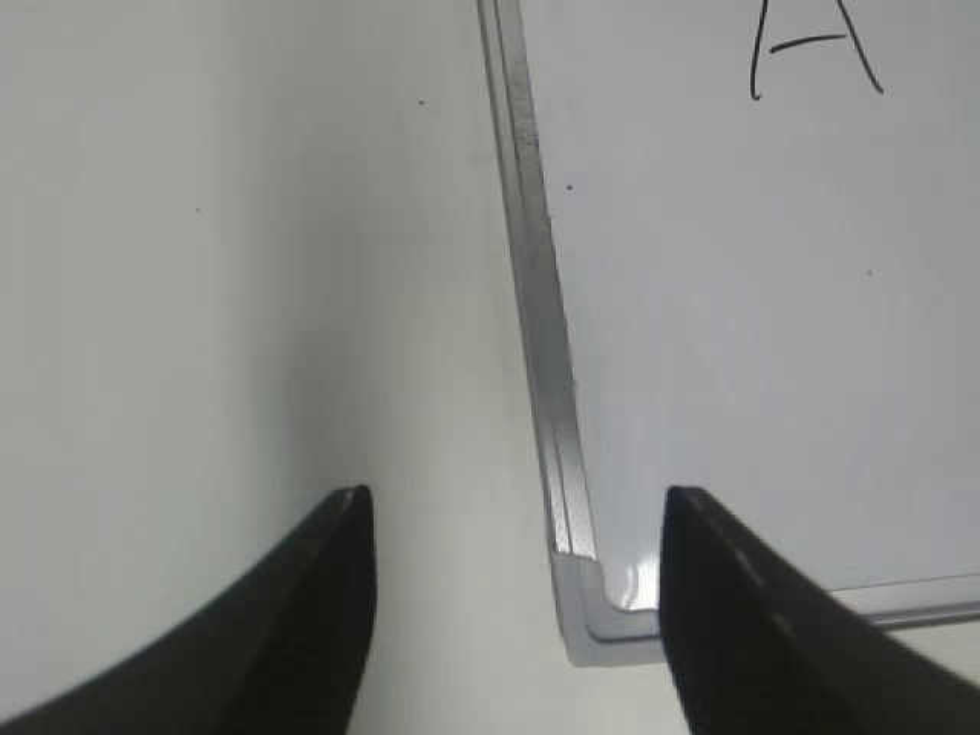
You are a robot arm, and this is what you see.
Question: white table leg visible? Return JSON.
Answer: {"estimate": false}

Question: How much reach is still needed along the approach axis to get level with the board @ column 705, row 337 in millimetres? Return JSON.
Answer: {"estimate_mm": 210}

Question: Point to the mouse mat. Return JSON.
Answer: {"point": null}

